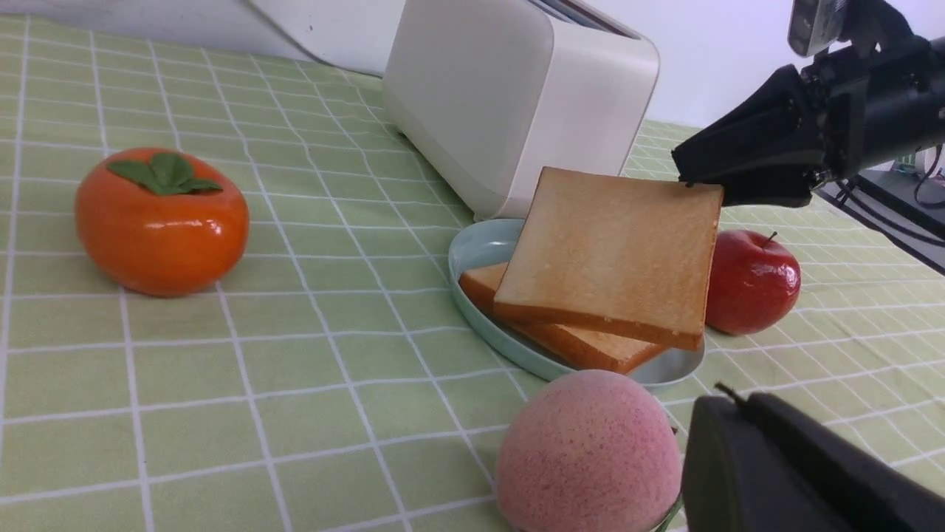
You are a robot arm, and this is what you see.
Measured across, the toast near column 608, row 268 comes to 11.6 centimetres.
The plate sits 49.6 centimetres from the camera.
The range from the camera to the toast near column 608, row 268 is 38.5 centimetres.
